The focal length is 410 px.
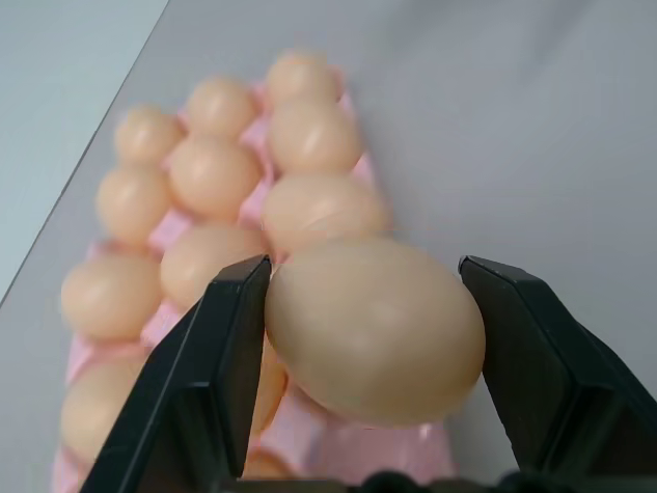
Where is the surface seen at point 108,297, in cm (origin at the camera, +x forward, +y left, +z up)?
(15.0, 8.2, -1.9)

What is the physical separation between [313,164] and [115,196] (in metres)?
0.090

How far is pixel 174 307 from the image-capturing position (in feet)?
0.499

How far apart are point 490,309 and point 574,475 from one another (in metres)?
0.032

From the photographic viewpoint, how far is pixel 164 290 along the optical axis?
15.5 cm

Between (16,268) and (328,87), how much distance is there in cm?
20.8

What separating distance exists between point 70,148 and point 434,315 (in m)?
0.301

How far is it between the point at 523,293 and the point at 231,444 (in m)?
0.057

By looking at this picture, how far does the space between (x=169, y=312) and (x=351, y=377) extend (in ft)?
0.327

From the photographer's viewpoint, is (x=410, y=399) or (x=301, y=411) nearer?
(x=410, y=399)

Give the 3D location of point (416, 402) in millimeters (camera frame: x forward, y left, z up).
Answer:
(76, -17, -29)

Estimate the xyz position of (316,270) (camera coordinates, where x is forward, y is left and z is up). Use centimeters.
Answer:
(8.7, 0.3, -0.5)

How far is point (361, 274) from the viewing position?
83 mm

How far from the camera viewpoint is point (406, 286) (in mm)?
81

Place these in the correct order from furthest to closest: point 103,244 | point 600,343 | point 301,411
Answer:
1. point 103,244
2. point 301,411
3. point 600,343

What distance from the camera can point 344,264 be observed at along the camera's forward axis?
0.283 ft

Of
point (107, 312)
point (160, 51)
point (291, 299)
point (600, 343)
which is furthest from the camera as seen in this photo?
point (160, 51)

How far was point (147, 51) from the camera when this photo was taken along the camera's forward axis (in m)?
0.330

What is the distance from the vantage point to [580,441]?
64 millimetres

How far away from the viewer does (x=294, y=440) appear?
0.118m

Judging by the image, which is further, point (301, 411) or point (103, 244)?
point (103, 244)

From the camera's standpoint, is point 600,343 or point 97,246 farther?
point 97,246

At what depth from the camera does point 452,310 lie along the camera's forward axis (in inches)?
3.16
